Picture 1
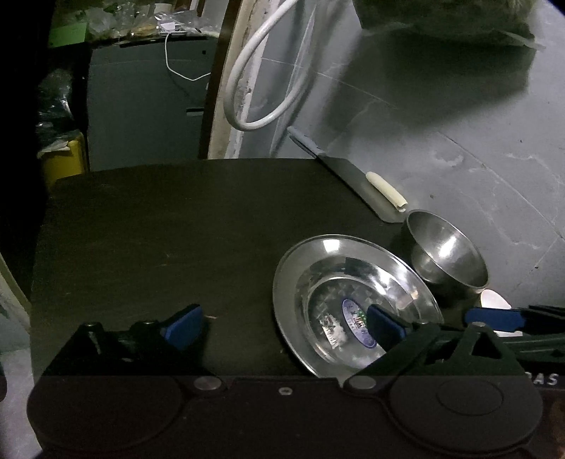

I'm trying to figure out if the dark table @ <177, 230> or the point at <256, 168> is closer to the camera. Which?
dark table @ <177, 230>
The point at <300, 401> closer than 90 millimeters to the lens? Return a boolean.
true
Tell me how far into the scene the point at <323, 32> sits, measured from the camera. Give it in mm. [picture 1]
434
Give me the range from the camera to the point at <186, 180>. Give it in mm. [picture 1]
295
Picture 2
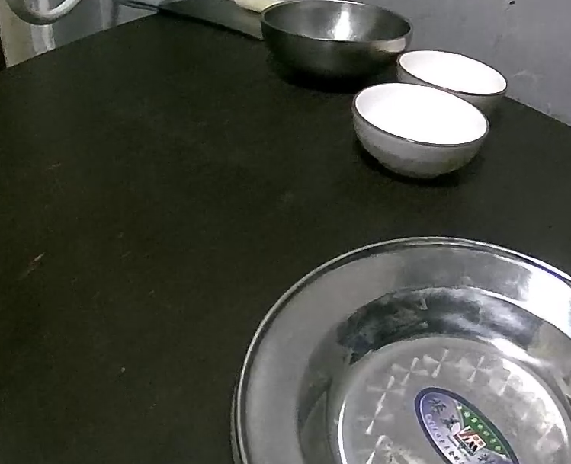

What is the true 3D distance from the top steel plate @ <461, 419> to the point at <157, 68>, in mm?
423
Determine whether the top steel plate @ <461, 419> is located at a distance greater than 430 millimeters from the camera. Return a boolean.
false
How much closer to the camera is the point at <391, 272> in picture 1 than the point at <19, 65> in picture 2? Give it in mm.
293
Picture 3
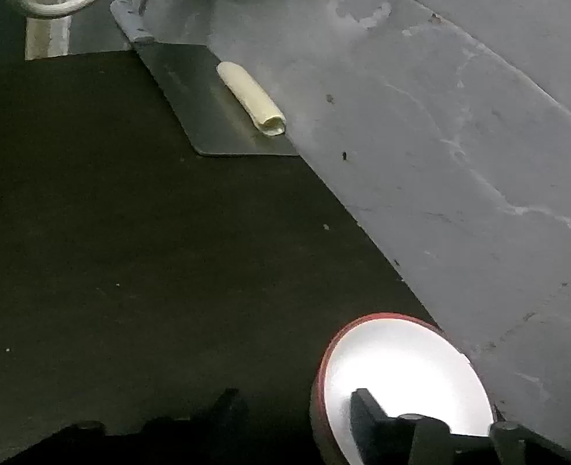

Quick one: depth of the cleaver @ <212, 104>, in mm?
328
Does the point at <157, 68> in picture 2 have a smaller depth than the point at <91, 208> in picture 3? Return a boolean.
false
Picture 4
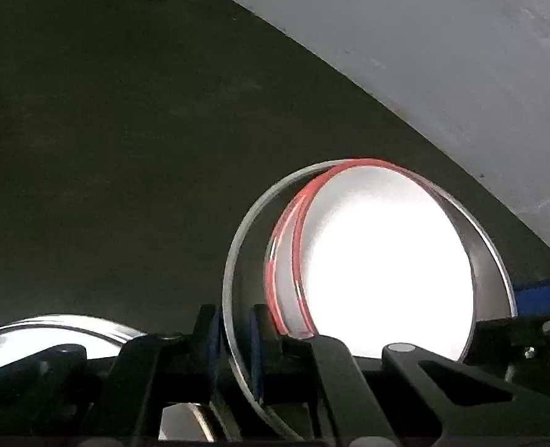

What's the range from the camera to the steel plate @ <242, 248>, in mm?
157
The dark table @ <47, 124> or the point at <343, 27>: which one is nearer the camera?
dark table @ <47, 124>
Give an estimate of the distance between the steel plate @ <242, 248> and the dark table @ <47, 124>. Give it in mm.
241
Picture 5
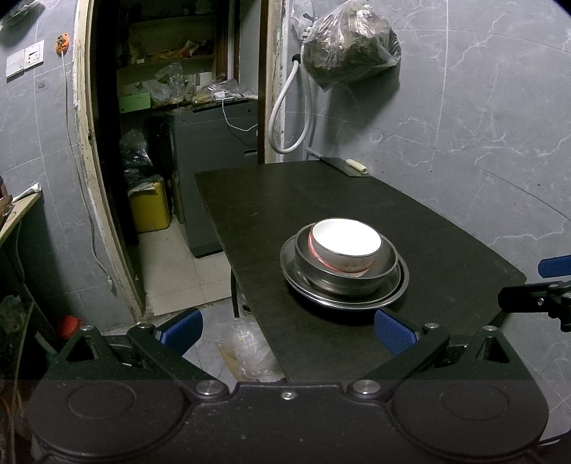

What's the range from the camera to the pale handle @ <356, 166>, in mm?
771
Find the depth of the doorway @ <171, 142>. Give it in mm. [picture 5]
1245
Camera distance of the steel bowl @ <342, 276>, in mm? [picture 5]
266
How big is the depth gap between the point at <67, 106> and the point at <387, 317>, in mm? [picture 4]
168
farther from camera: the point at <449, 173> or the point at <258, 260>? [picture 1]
point at <449, 173>
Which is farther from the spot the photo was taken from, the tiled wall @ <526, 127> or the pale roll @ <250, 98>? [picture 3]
pale roll
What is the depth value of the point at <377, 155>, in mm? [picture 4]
357
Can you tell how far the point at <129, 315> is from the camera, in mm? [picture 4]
243
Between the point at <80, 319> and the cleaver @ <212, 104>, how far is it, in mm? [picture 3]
207
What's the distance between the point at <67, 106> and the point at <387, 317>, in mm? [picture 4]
291
